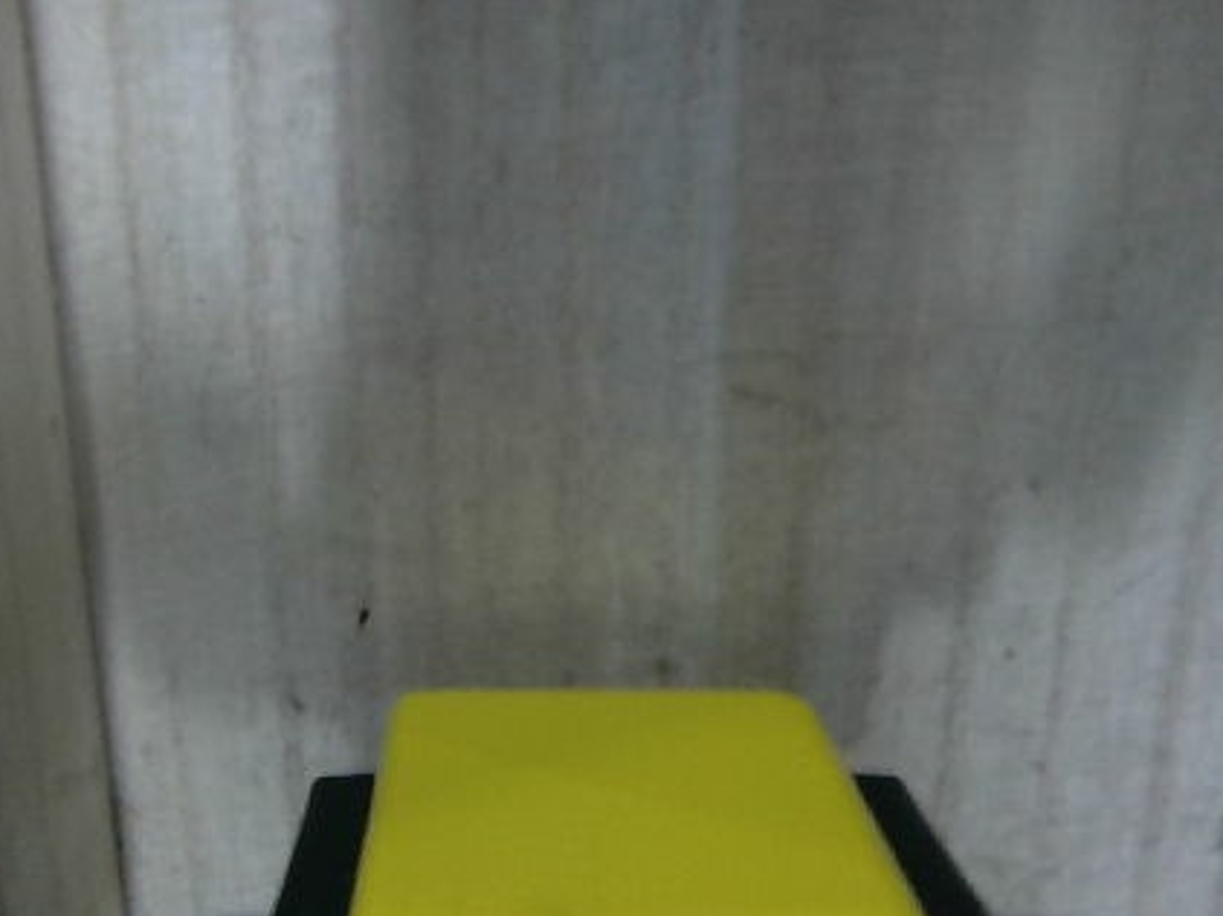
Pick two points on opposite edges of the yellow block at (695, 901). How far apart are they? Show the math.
True span ≈ 4.9 cm
Edge pixels: (355, 901), (914, 901)
Apparent span = 914 − 355 = 559 px
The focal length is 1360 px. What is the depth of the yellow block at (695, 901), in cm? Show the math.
Depth = focal length × true span / apparent span = 1360 × 4.9 / 559 = 11.9 cm
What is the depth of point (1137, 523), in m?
0.162
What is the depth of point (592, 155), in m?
0.147
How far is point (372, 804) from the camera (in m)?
0.135
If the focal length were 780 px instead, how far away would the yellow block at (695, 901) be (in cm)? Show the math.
Depth = focal length × true span / apparent span = 780 × 4.9 / 559 = 6.8 cm
